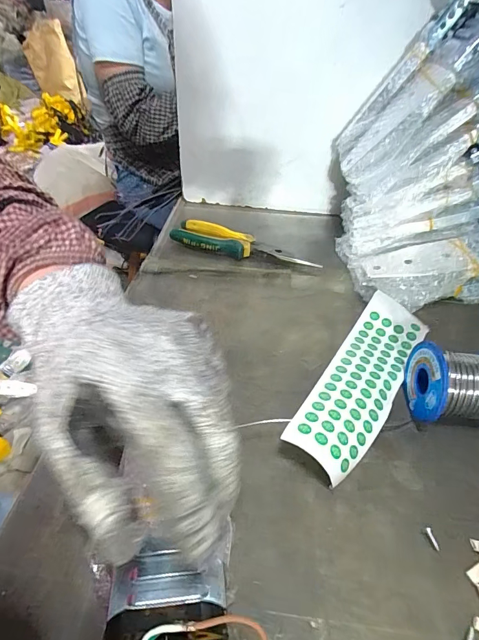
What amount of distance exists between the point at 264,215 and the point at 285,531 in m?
0.447

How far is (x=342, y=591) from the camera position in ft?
0.706

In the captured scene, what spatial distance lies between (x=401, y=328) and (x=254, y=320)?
145mm

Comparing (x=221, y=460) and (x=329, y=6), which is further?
(x=329, y=6)

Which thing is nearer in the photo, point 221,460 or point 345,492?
point 221,460

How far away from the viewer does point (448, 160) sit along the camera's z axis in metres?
0.403

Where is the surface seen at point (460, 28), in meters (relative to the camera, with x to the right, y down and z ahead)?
(0.216, -0.285, 0.381)

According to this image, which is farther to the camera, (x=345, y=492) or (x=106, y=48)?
(x=106, y=48)

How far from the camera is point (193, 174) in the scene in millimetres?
586

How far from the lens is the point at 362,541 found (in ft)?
0.773

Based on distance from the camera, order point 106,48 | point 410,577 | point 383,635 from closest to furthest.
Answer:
point 383,635, point 410,577, point 106,48

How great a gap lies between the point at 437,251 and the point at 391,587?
0.342m

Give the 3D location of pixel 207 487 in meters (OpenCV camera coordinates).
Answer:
(-0.012, 0.065, 0.142)

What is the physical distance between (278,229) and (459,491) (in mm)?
389

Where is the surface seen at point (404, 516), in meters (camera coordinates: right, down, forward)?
(0.111, 0.132, 0.251)

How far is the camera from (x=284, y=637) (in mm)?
198

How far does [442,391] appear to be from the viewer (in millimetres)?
281

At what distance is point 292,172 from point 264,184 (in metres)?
0.046

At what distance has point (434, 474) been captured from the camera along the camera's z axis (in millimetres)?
274

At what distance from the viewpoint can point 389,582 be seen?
0.220 metres

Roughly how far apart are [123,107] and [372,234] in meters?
0.679

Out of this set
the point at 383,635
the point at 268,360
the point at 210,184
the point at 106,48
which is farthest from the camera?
the point at 106,48

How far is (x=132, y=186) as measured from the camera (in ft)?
3.460
